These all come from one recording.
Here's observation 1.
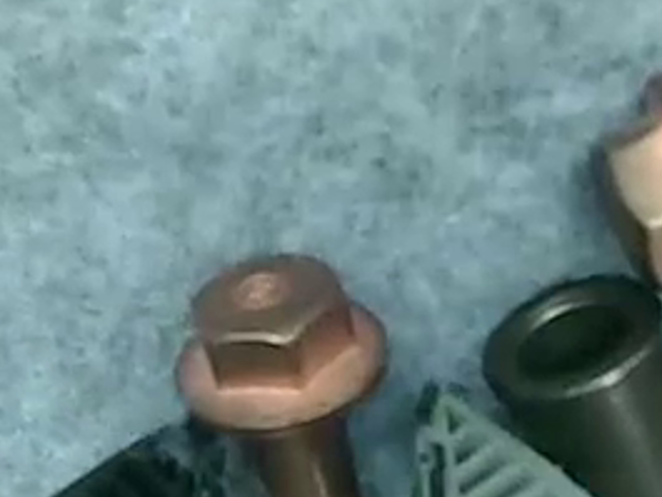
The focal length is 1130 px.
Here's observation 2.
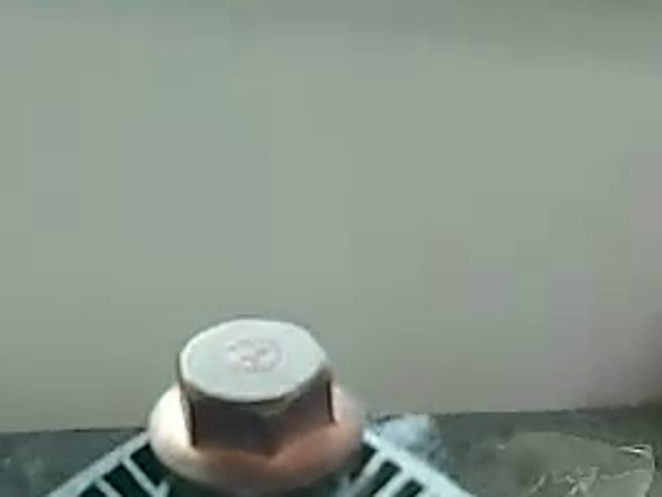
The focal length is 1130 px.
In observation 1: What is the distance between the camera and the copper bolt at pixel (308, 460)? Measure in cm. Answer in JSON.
{"result_cm": 11.2}
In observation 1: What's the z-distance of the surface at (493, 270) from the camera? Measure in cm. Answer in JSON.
{"result_cm": 11.4}
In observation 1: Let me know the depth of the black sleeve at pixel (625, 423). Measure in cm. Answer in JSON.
{"result_cm": 10.4}
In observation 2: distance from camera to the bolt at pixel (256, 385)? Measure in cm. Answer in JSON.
{"result_cm": 11.6}
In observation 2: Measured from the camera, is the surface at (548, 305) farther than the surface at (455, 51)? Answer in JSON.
{"result": true}
